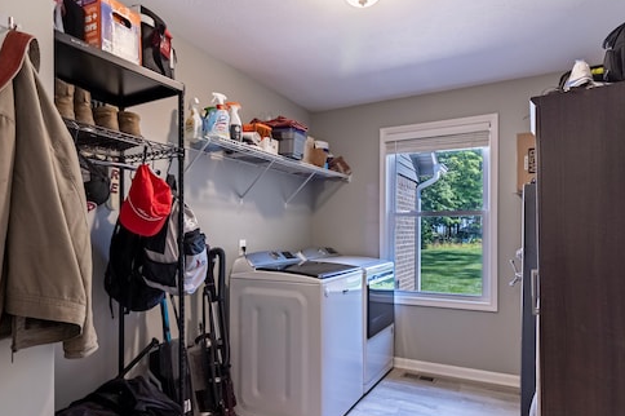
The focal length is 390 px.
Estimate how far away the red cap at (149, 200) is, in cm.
160.4
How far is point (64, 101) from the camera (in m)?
1.40
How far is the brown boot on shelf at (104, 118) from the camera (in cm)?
157.1
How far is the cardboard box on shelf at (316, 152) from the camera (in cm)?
316.4
